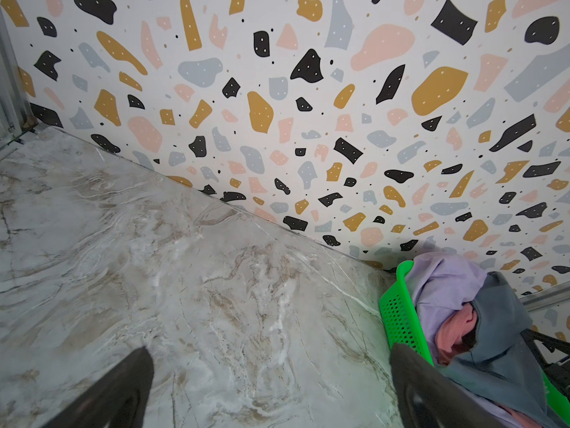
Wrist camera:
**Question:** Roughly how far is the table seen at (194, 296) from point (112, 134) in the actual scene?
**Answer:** Roughly 31.0 centimetres.

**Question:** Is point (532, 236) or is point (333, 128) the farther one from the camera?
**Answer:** My answer is point (532, 236).

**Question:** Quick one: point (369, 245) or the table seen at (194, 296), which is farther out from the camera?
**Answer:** Point (369, 245), by depth.

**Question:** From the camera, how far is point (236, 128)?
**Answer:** The camera is 40.2 centimetres from point (236, 128).

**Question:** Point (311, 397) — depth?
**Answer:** Looks like 34.6 centimetres.

